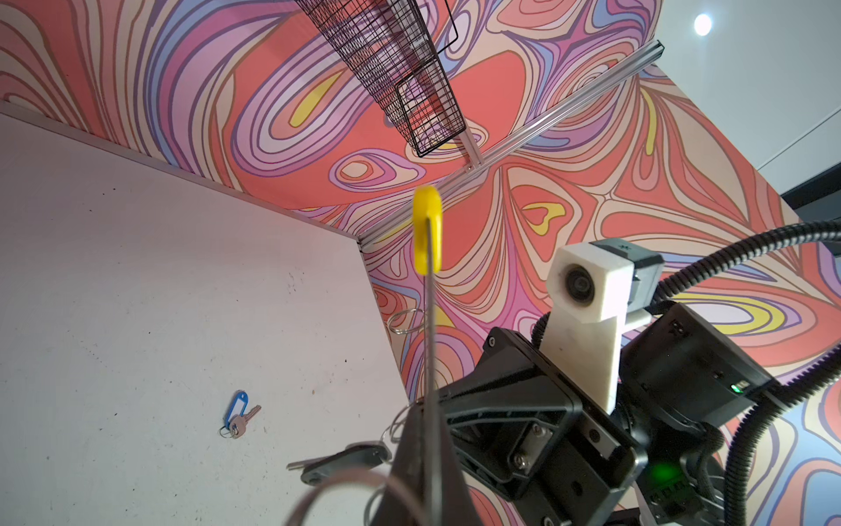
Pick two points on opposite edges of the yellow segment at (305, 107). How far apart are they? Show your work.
Actual size: about 11.3 cm
Opposite edges: (291, 126), (329, 77)
Size in pixels = sqrt((329 - 291)^2 + (126 - 77)^2) = 62 px
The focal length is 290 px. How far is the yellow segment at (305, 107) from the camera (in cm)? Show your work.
Distance = focal length * actual size / size in pixels = 290 * 11.3 / 62 = 52.9 cm
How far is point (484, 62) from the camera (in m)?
0.613
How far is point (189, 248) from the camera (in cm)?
46.6
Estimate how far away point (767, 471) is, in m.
0.563
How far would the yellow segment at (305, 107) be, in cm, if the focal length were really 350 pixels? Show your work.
Distance = focal length * actual size / size in pixels = 350 * 11.3 / 62 = 63.8 cm
